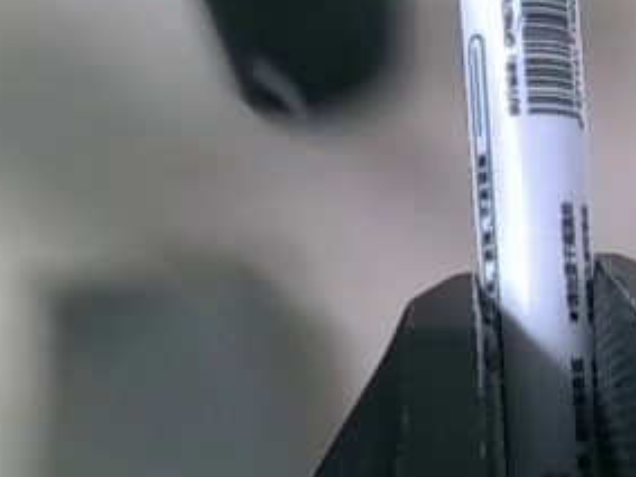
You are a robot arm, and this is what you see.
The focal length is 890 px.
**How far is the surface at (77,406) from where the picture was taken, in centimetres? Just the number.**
22.5

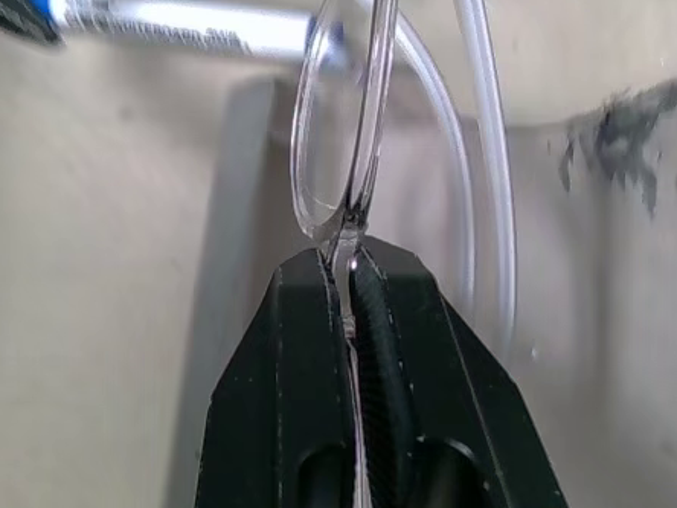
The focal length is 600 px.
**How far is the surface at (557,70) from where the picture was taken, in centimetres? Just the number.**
16.7

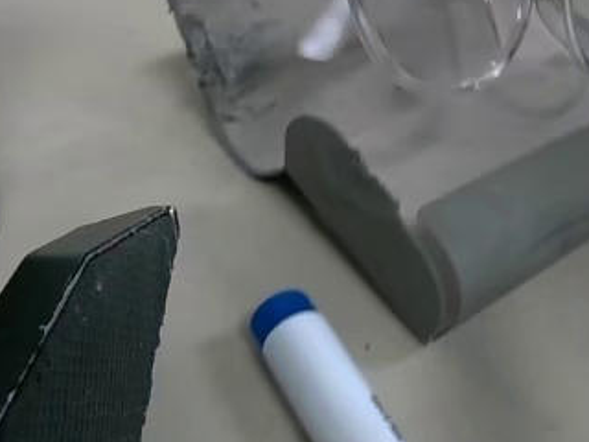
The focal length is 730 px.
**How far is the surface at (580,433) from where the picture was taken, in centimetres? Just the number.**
13.8

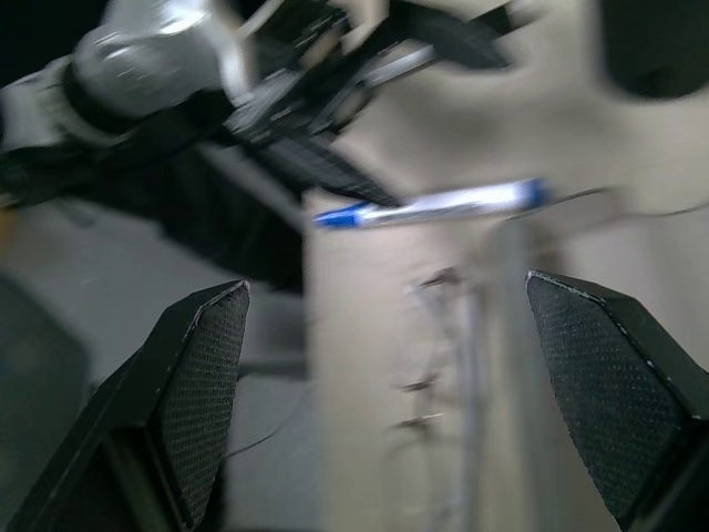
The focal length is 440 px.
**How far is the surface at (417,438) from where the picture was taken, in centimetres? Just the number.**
19.4

